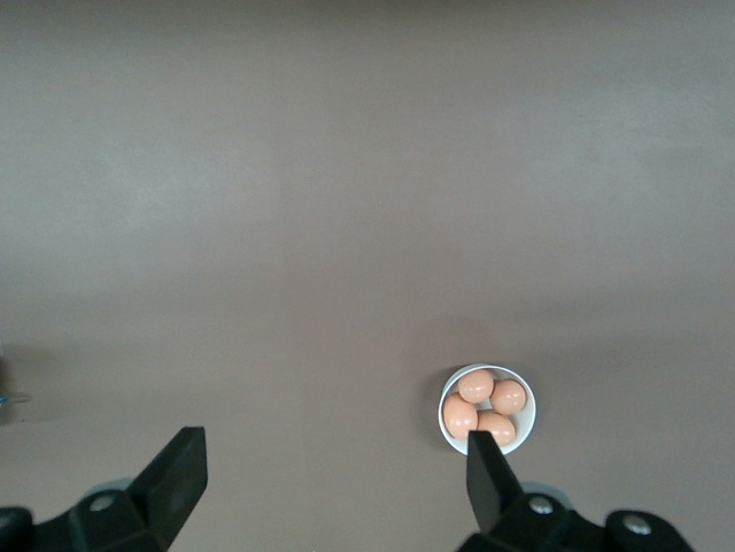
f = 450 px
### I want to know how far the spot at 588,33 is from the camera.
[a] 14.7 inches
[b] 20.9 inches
[b]

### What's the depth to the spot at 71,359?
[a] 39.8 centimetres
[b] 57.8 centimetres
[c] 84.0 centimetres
[b]

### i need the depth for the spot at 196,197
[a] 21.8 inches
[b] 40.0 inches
[a]

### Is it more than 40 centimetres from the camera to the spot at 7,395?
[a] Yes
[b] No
[a]

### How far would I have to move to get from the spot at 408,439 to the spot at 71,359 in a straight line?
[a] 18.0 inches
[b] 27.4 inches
[a]

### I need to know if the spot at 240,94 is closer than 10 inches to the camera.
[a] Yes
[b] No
[b]

